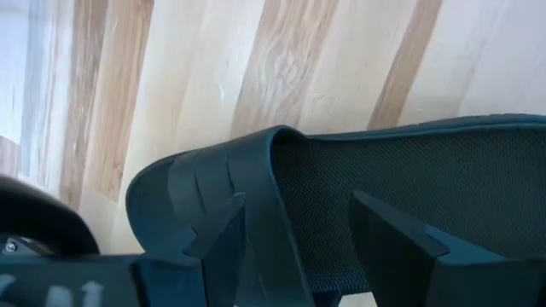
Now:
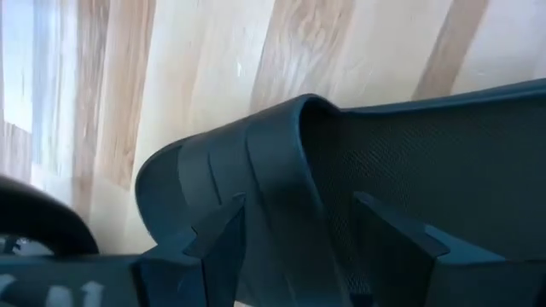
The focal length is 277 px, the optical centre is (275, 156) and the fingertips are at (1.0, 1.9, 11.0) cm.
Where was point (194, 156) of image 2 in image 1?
[183, 174]
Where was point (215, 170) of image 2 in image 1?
[201, 185]
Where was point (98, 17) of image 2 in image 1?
[93, 41]
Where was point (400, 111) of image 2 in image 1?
[357, 139]
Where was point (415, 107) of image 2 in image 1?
[369, 137]
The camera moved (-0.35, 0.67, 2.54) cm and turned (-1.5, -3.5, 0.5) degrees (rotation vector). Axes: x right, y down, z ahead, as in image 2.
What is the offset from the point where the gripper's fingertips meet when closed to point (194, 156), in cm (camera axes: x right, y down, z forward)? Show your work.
In image 1: (183, 174)
Lens distortion: small, but there's too little parallax to triangulate reliably
Estimated depth: about 14.2 cm
Right of the camera = (x - centre x) * depth / focal length = (194 - 275) * 14.2 / 277 = -4.2 cm
Down from the camera = (y - centre y) * depth / focal length = (156 - 156) * 14.2 / 277 = 0.0 cm
From the fingertips = (right, down, depth) - fingertips = (-4.2, 0.0, 14.2) - (1.0, 1.9, 11.0) = (-5.2, -1.9, 3.2) cm
Between the fingers? no
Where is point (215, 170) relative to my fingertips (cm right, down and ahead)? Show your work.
In image 1: (201, 185)
Lens distortion: small
Corrected for the turn = (201, 185) rotated by (1.5, 3.5, -0.5) degrees = (219, 178)
Parallax in y = 178 - 170 = 8 px, too small to triangulate
Estimated depth: about 13.2 cm
Right of the camera = (x - centre x) * depth / focal length = (215 - 275) * 13.2 / 277 = -2.9 cm
Down from the camera = (y - centre y) * depth / focal length = (170 - 156) * 13.2 / 277 = 0.7 cm
From the fingertips = (right, down, depth) - fingertips = (-2.9, 0.7, 13.2) - (1.0, 1.9, 11.0) = (-3.9, -1.2, 2.2) cm
Between the fingers? no
